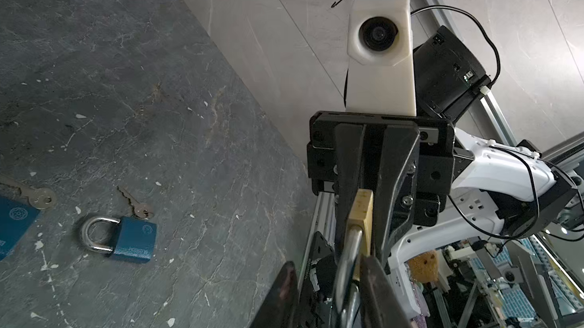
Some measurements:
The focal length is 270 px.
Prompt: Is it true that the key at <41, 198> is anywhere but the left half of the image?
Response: no

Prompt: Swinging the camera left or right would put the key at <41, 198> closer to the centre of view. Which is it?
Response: left

